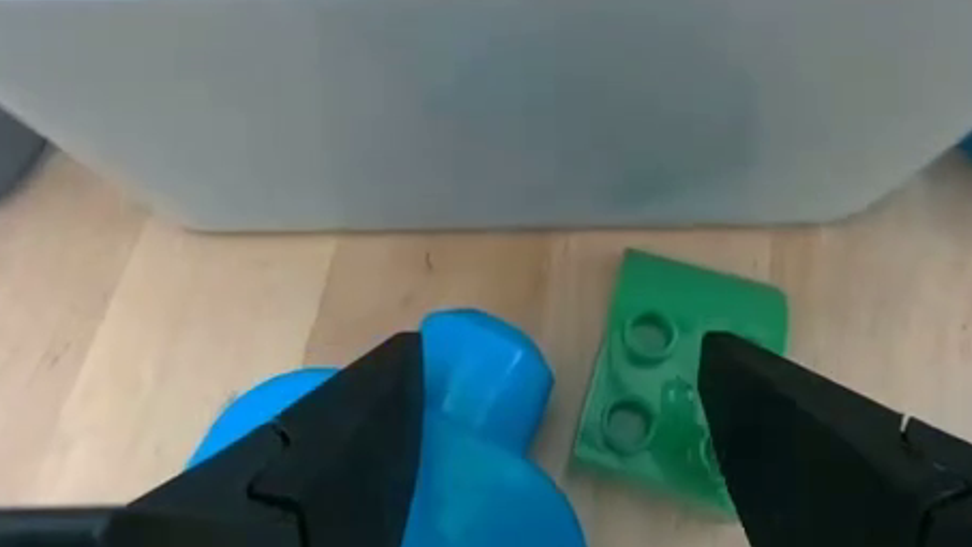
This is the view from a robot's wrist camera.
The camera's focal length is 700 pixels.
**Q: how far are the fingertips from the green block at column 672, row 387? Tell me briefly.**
It measures 0.9 in.

